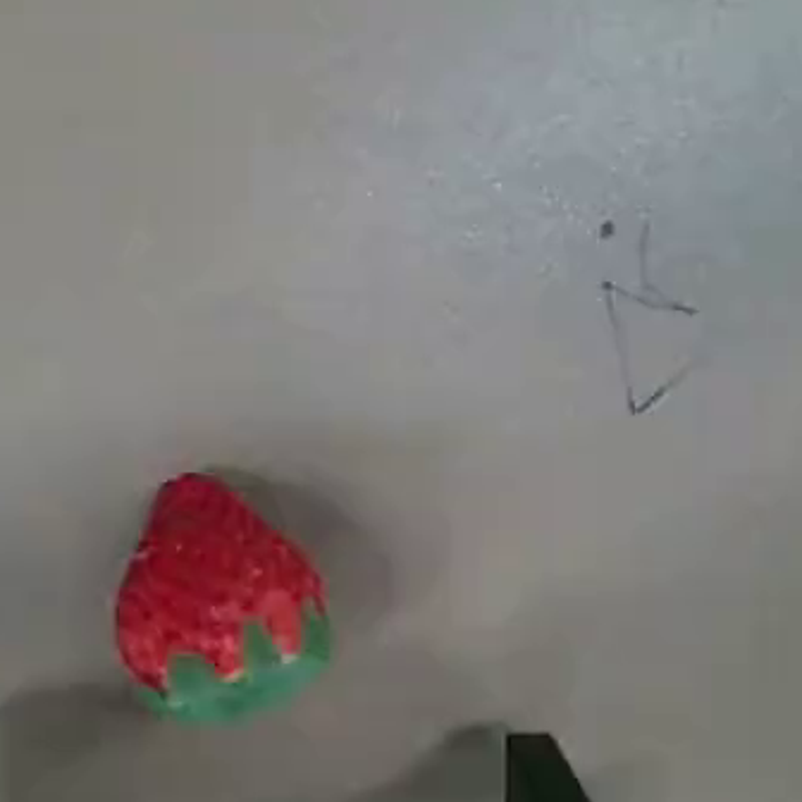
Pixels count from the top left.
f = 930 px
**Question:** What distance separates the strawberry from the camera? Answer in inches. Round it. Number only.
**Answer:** 5

